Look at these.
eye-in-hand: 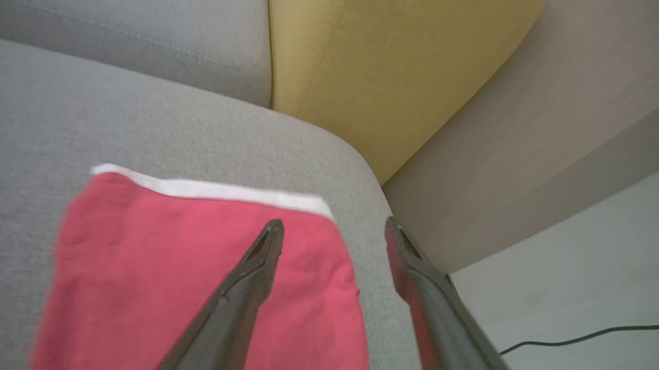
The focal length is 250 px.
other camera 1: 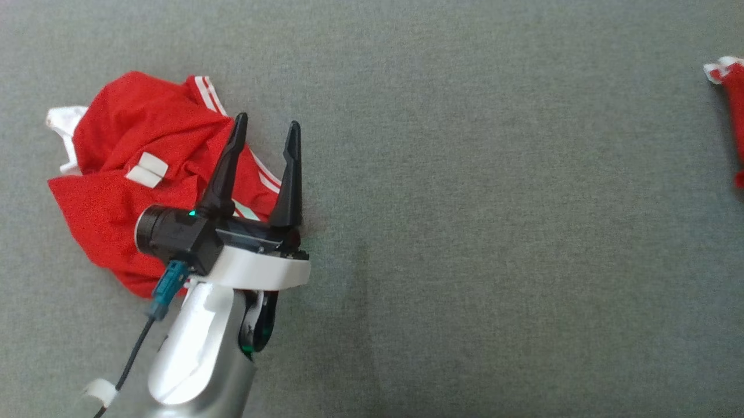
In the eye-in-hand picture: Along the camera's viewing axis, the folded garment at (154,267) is 14.0 cm out.
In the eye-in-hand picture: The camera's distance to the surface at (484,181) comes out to 43.5 cm.
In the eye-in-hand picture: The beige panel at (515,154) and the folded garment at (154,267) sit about 48.1 cm from each other.
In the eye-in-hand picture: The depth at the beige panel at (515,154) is 39.6 cm.
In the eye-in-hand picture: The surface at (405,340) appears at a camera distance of 21.0 cm.
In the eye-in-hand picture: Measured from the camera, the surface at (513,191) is 39.5 cm away.
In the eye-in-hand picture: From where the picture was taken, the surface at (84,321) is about 11.3 cm away.
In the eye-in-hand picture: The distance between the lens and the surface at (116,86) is 22.6 cm.
